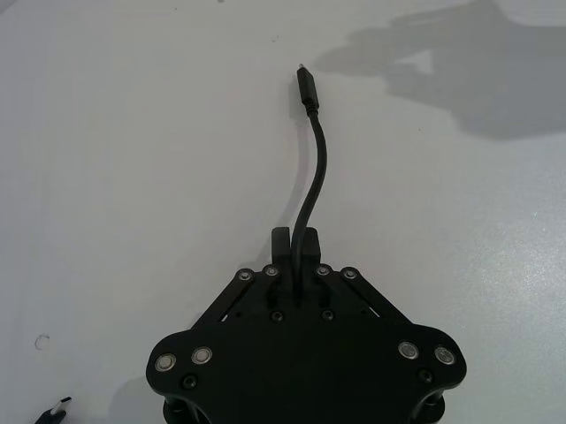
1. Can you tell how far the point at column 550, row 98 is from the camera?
7.9 inches
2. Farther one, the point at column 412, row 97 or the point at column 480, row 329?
The point at column 412, row 97
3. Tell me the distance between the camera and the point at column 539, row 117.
7.8 inches
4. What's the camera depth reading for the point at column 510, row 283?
6.7 inches
